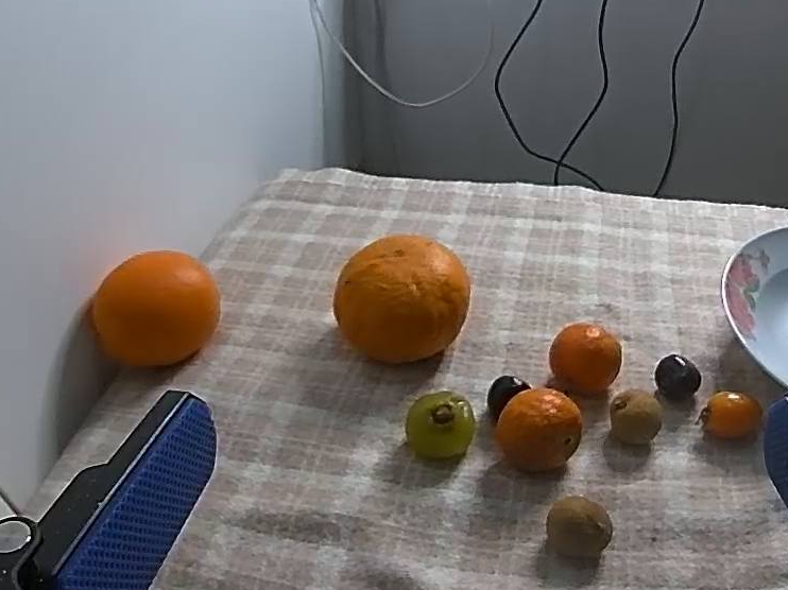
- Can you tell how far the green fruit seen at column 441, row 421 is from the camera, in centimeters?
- 28.0 cm.
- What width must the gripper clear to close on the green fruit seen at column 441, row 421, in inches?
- 1.3 in.
